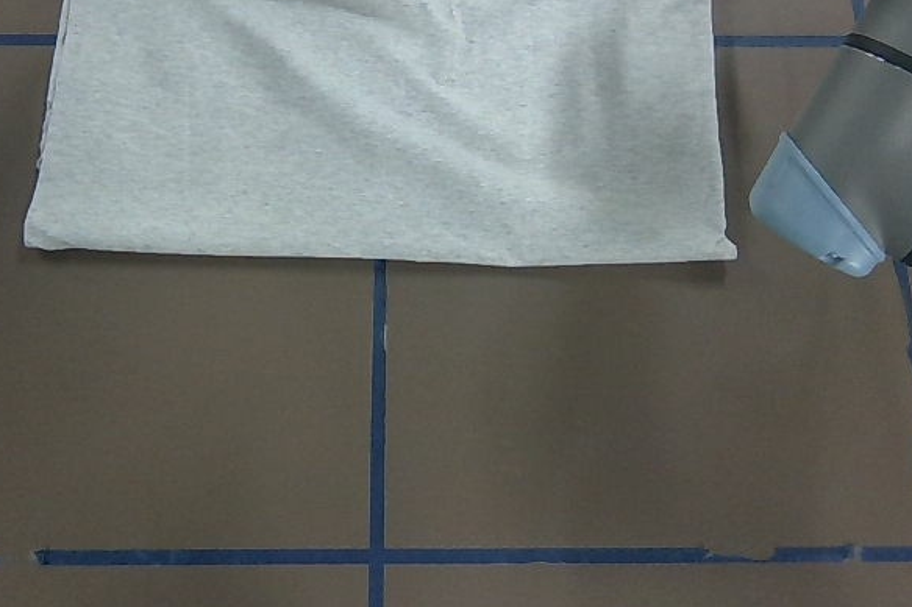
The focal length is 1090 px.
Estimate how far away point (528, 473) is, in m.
0.780
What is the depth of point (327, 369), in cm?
80.3
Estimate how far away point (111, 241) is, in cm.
82.5
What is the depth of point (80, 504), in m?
0.766
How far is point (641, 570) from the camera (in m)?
0.756
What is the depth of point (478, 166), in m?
0.839
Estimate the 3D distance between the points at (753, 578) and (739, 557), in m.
0.016
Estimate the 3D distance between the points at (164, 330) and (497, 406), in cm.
25.2
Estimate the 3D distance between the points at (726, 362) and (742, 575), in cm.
14.8
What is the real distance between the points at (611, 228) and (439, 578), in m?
0.279
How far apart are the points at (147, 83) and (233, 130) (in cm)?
7.8
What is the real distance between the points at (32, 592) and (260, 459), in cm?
17.5
